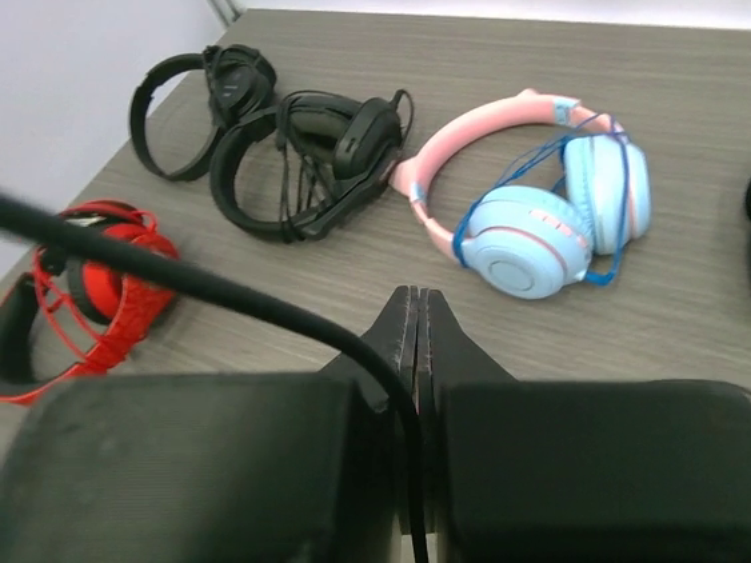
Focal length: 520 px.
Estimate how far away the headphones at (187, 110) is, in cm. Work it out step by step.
Actual size ≈ 17.6 cm
Edge pixels: (140, 160), (248, 48)
Size in the image = sqrt((248 - 140)^2 + (160 - 48)^2) = 156 px
Depth = focal length * actual size / size in the image = 520 * 17.6 / 156 = 58.7 cm
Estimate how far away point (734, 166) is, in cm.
42.0
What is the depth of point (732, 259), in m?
0.376
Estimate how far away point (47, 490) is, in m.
0.031
